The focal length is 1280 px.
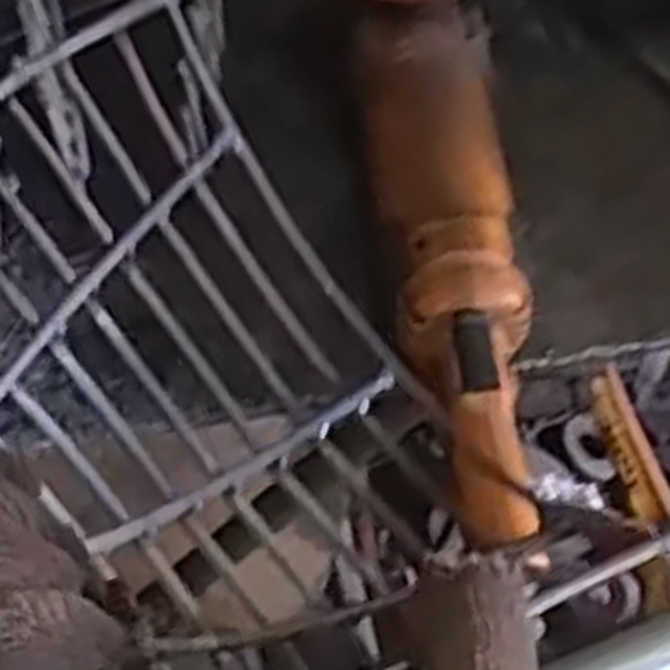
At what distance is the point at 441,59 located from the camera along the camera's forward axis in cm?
63.3

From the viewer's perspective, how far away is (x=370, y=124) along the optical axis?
0.63m

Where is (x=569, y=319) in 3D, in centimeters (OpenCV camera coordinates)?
(11.3, -0.7, 61.9)

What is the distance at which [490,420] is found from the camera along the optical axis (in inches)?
21.25

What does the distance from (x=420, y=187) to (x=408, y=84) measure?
0.181 feet

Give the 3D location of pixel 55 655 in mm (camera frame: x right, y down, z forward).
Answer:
(-69, 79, 310)

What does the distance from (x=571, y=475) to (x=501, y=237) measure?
3.070ft

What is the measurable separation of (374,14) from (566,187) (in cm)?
13.8

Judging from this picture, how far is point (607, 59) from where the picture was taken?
0.74 meters

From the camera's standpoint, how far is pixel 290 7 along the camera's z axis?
76.5cm

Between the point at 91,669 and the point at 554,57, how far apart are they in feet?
1.70

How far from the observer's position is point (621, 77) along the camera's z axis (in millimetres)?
731

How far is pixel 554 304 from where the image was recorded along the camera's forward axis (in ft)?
2.04

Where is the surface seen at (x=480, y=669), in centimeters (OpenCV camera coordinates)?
(3.5, 8.1, 30.2)

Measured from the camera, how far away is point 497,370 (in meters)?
0.55

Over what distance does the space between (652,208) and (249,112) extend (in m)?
0.23

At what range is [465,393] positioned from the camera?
0.54m
